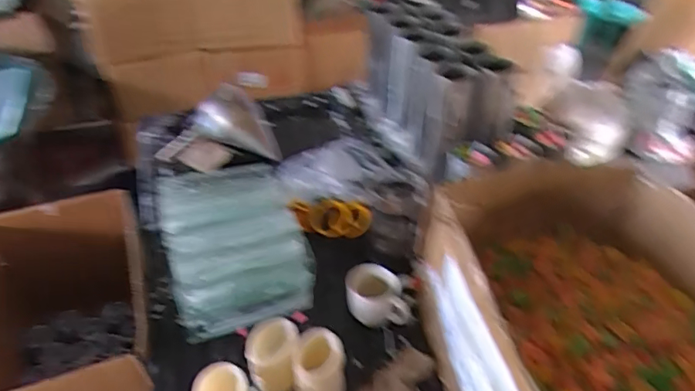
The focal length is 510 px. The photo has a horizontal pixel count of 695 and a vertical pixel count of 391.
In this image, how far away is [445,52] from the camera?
1109 millimetres

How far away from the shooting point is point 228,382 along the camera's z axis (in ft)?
2.178

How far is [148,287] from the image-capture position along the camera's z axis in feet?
2.792

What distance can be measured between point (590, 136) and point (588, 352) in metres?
2.091

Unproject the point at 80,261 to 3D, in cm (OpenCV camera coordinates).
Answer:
(-50.2, 12.4, 96.5)

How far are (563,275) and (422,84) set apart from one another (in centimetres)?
50.8

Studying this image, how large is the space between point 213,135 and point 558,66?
6.850 ft

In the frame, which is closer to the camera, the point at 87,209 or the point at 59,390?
the point at 59,390

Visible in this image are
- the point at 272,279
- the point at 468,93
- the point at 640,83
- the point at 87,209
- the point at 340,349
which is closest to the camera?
the point at 340,349

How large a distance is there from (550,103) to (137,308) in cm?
229.9

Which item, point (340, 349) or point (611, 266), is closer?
point (340, 349)

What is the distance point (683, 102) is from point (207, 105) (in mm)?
2228

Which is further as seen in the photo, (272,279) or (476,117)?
(476,117)

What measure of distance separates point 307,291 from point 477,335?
311 millimetres

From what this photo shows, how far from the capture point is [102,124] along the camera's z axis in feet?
6.062

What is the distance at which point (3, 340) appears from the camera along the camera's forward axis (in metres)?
0.951

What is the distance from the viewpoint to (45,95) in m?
1.362

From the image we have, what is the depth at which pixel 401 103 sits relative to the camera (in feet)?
4.072

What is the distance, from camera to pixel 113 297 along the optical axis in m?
1.016

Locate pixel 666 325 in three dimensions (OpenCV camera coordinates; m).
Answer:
(0.473, 0.193, 0.762)

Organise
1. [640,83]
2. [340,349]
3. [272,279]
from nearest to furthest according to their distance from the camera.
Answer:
[340,349] → [272,279] → [640,83]

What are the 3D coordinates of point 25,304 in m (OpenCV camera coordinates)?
(-0.625, 0.212, 0.996)

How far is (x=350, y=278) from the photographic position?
84.3cm
